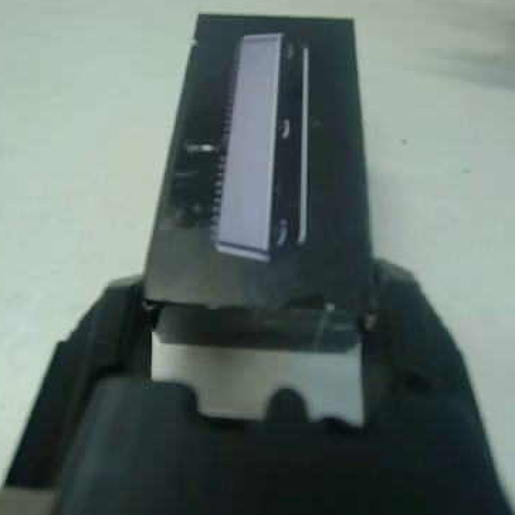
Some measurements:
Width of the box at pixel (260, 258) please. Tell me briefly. Around 52 mm across.
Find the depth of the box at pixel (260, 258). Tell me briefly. The depth is 97 mm.
